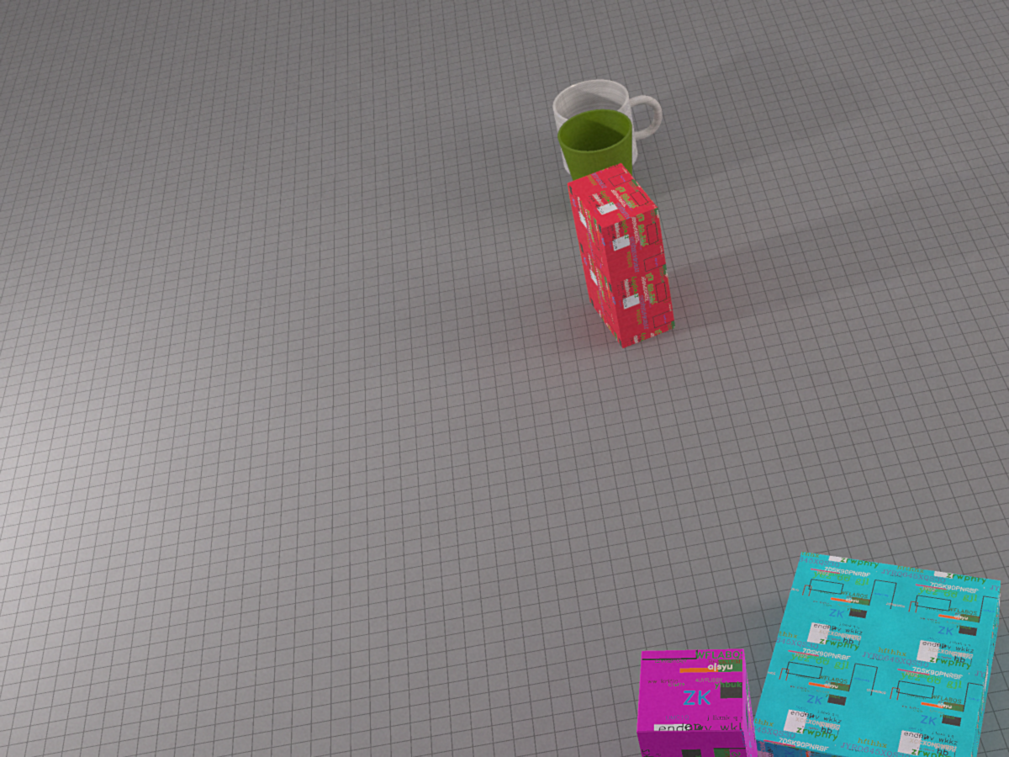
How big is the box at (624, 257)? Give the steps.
Physical span ≈ 18.4 cm
Endpoints: (607, 168), (640, 341)
Apparent span = √((640 − 607)² + (341 − 168)²) = 176 px
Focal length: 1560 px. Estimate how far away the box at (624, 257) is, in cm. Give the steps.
Distance from the camera = focal length × physical span / apparent span = 1560 × 18.4 / 176 = 163.1 cm
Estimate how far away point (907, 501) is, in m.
1.419
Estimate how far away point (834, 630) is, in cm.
125.9
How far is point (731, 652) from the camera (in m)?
1.085
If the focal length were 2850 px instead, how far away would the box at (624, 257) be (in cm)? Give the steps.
Distance from the camera = focal length × physical span / apparent span = 2850 × 18.4 / 176 = 298.0 cm
